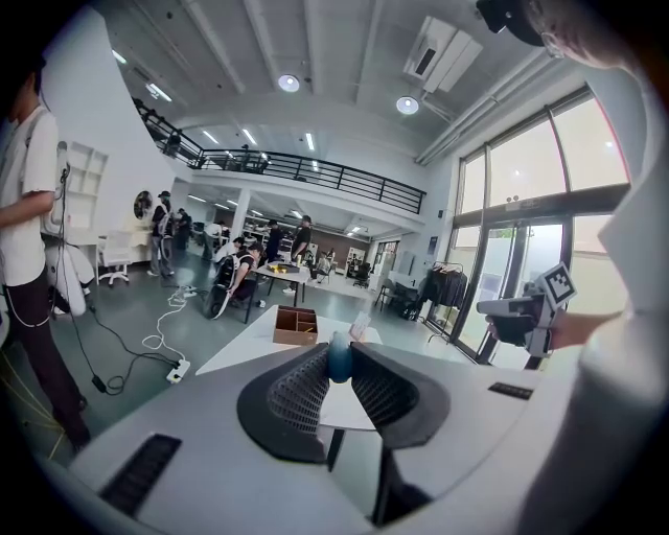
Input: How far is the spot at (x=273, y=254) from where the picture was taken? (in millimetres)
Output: Around 3585 millimetres
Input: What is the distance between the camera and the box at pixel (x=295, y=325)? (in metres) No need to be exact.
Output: Around 0.73 metres
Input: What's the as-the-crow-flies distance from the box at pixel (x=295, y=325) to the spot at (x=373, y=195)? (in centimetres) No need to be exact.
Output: Around 440 centimetres
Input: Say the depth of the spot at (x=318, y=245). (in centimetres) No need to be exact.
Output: Around 618 centimetres
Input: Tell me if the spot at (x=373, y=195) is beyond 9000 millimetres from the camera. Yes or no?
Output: No
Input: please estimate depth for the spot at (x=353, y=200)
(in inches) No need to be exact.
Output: Around 159 inches
